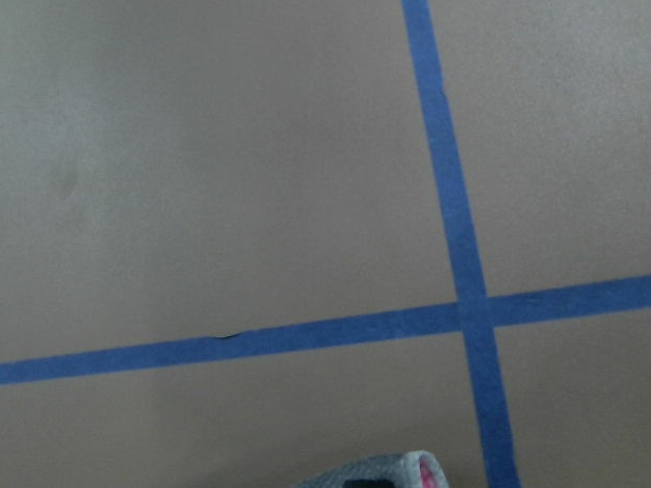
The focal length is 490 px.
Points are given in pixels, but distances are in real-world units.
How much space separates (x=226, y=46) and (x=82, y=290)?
0.130 metres

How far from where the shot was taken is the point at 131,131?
0.232 metres

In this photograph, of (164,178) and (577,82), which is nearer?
(577,82)

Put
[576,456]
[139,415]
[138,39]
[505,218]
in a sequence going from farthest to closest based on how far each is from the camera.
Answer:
[138,39], [139,415], [505,218], [576,456]

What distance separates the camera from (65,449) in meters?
0.209

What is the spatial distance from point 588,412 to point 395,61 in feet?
0.469

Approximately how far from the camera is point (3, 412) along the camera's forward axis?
0.735 ft

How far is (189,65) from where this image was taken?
8.99 inches

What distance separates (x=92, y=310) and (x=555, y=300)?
0.623ft

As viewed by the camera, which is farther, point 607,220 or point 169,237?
point 169,237

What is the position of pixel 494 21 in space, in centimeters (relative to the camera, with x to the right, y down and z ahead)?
(6.4, -8.4, 18.4)

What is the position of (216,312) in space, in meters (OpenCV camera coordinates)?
(-0.044, 0.028, 0.198)

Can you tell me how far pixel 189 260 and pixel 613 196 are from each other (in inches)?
6.35

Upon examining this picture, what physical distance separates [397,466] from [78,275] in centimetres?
16.9

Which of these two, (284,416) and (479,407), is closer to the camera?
(479,407)

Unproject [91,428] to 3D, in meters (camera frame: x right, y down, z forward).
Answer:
(-0.100, 0.079, 0.207)

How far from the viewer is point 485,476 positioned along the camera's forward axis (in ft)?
0.508

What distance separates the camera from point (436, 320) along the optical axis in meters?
0.169

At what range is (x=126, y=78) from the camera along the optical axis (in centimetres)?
24.0

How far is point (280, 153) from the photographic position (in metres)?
0.203

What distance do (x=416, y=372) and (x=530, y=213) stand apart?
6.7 cm

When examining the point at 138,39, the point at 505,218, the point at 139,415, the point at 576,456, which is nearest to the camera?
the point at 576,456

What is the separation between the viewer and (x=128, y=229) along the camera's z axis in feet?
0.725
